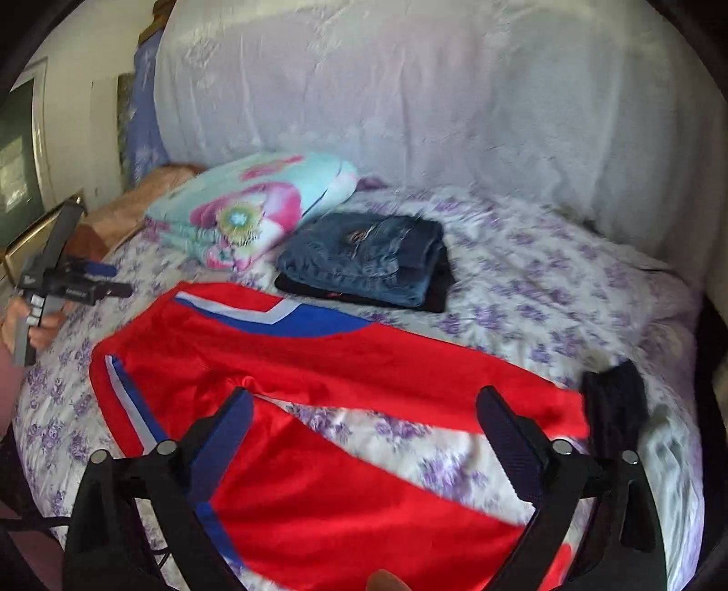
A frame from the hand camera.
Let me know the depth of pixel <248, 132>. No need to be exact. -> ~70 cm
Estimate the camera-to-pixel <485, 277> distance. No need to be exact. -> ~49 cm
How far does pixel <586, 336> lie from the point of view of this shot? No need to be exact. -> ~39 cm
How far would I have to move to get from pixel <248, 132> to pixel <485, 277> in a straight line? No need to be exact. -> ~80 cm
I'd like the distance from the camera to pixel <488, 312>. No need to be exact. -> ~44 cm
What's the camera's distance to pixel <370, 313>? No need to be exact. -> ~42 cm
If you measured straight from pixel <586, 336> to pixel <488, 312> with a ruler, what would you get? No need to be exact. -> ~20 cm
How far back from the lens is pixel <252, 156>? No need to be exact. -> ~71 cm
